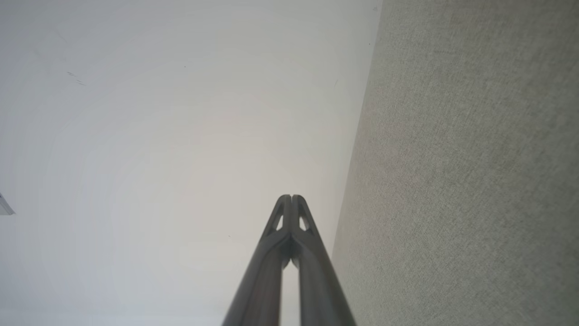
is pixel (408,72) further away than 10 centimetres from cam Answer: yes
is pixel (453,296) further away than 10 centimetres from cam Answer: yes
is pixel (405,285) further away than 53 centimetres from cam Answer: no
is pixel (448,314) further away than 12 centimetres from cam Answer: yes
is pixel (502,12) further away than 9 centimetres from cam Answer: yes
